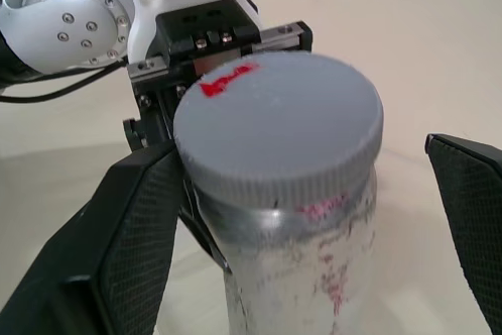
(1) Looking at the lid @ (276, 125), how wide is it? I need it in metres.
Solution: Maybe 0.047 metres.
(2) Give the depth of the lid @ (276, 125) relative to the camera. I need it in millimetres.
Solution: Roughly 89 millimetres.
